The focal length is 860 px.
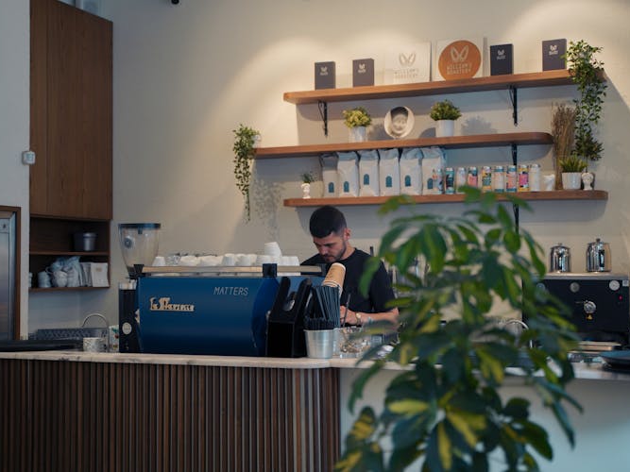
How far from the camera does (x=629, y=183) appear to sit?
5.16 m

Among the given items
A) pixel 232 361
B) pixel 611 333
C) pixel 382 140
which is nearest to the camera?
pixel 232 361

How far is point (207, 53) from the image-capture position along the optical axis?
6250 millimetres

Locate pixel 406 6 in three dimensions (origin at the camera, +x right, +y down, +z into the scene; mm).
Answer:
(608, -1526, 5694)

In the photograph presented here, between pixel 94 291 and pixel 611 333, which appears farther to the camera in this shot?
pixel 94 291

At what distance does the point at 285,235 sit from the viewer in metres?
5.97

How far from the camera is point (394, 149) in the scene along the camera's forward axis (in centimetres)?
550

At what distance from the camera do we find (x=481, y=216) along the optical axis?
4.14 feet

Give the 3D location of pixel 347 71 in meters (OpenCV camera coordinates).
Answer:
(0.22, -1.12, 5.82)

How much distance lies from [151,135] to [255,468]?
13.4 feet

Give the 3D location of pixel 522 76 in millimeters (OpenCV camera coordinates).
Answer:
(1256, -962, 5197)

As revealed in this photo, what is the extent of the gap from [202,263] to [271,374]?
0.66 metres

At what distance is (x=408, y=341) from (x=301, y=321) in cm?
164

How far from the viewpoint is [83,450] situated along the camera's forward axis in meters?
2.92

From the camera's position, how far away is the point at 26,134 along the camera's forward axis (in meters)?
4.80

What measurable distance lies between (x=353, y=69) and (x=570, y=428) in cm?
468

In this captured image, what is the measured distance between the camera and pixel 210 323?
9.52 feet

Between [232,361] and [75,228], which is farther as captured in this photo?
[75,228]

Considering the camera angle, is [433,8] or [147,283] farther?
[433,8]

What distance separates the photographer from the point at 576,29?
209 inches

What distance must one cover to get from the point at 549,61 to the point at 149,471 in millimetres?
3607

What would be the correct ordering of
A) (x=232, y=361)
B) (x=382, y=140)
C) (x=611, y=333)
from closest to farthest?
(x=232, y=361) → (x=611, y=333) → (x=382, y=140)

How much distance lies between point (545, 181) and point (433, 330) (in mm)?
4156
